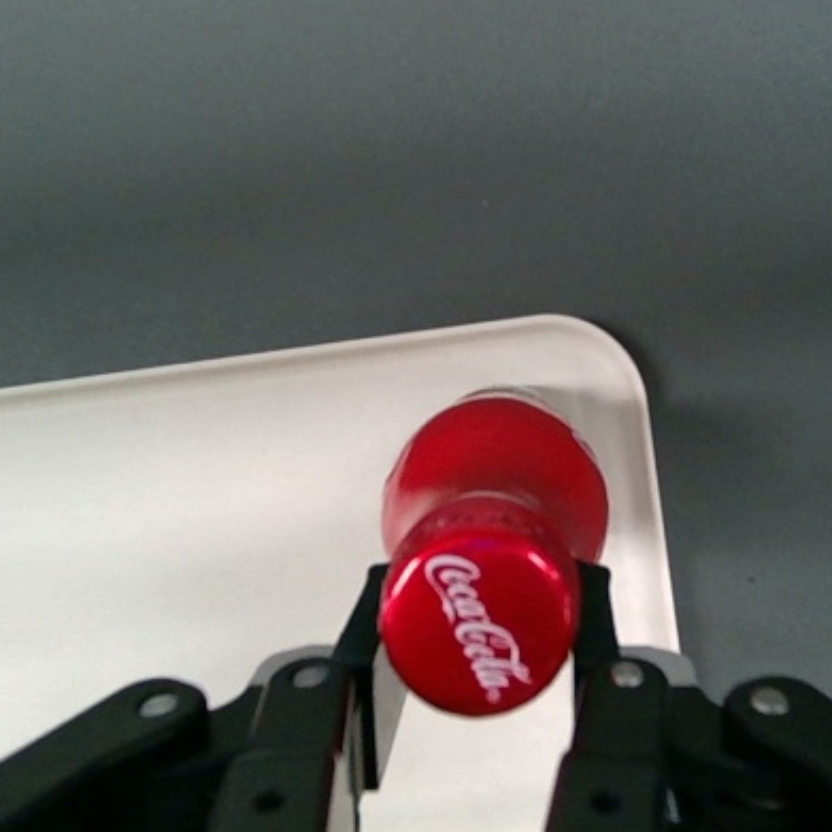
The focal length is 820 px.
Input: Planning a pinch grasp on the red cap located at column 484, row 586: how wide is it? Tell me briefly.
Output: I'd estimate 2.6 cm.
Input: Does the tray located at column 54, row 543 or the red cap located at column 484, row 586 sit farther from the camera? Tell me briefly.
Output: The tray lies farther out.
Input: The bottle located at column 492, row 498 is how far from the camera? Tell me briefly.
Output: 12.1 cm, roughly.
